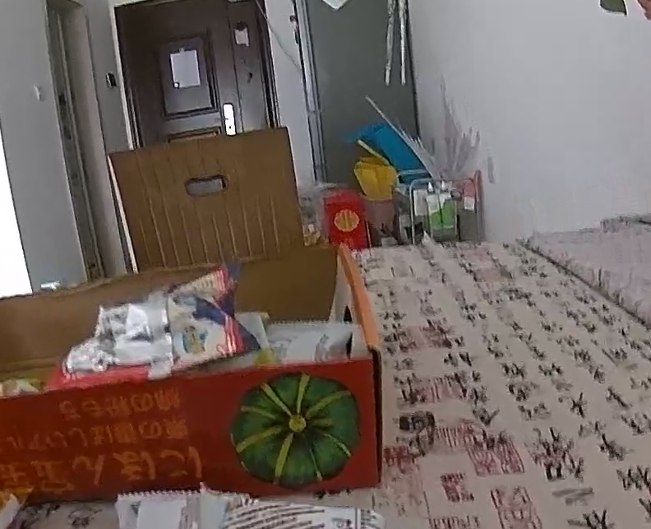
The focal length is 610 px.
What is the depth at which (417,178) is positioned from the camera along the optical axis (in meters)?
2.681

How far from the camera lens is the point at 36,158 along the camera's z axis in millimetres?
2990

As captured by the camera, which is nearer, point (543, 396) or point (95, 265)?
point (543, 396)

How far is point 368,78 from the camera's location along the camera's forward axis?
3.089 m

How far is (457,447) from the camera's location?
305mm

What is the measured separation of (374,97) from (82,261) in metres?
1.932

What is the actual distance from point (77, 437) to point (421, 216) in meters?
1.920

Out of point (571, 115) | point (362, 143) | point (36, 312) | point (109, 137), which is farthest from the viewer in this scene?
point (109, 137)

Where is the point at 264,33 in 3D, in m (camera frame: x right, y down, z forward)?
(-0.451, -1.866, 4.628)

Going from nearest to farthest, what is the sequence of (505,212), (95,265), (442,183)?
1. (505,212)
2. (442,183)
3. (95,265)

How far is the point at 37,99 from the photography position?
3.055m

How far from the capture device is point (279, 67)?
4.678 metres

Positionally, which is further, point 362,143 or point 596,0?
point 362,143

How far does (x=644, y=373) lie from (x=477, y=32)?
1808 millimetres

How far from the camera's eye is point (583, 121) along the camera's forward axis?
1.262 meters

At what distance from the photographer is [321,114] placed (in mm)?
3126

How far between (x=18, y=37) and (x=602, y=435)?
3365 mm

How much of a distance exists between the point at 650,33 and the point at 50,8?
3595mm

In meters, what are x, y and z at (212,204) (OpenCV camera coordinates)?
(-0.238, -0.133, 1.299)

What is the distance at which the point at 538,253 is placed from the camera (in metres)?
0.711

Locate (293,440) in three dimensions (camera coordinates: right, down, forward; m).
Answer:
(-0.014, 0.078, 0.264)

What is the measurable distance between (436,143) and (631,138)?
1712 millimetres

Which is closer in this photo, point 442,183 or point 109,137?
point 442,183
